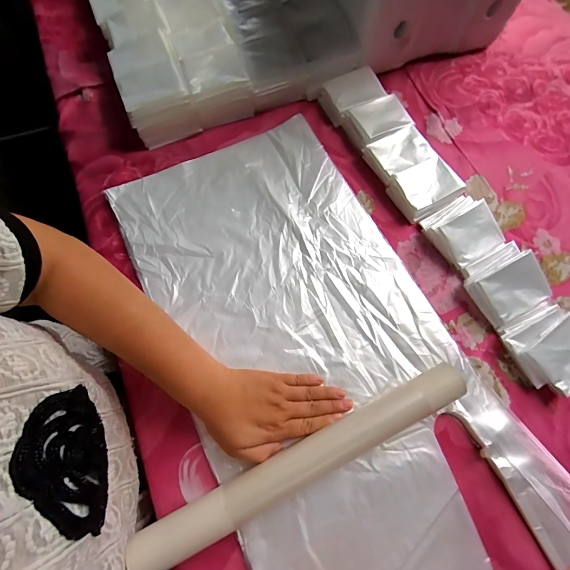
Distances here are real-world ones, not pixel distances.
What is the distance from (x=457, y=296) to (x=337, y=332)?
167 mm

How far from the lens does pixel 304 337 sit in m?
0.39

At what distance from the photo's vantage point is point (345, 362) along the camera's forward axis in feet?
1.24

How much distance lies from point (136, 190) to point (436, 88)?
506 millimetres

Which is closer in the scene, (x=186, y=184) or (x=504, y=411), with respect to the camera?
(x=504, y=411)

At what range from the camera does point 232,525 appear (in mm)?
295

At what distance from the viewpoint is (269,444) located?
1.086 feet

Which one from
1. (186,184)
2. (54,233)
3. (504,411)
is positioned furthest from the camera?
(186,184)

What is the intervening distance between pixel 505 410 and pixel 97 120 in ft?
2.31

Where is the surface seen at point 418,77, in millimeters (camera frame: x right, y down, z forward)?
(224, -348, 537)

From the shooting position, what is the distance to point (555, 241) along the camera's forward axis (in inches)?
17.48

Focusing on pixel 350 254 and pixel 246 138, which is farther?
pixel 246 138

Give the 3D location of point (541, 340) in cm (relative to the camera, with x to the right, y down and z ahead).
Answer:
(30.0, 6.5, 37.5)

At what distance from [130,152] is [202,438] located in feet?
1.36

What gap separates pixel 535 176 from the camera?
481 mm

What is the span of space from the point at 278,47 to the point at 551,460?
612mm

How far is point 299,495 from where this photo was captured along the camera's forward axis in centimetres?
32.7

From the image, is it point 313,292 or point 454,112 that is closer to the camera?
point 313,292

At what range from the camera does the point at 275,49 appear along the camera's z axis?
47.9cm

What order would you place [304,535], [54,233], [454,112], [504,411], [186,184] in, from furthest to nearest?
[454,112]
[186,184]
[504,411]
[304,535]
[54,233]

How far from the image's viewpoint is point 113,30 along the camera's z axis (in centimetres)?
50.1

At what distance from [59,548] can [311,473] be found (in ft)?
0.66

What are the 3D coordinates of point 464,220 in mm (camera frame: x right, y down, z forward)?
(235, -85, 420)
